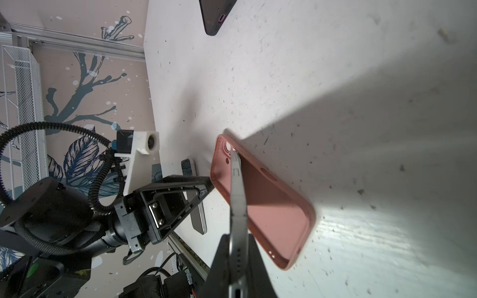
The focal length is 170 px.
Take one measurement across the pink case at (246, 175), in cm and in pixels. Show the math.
True size ≈ 15.4 cm
Edge pixels: (217, 137), (302, 246)
Size in pixels = √((302 − 217)² + (246 − 137)²) = 138 px
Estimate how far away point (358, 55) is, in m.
0.098
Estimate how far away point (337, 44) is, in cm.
10.6
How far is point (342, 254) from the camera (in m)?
0.119
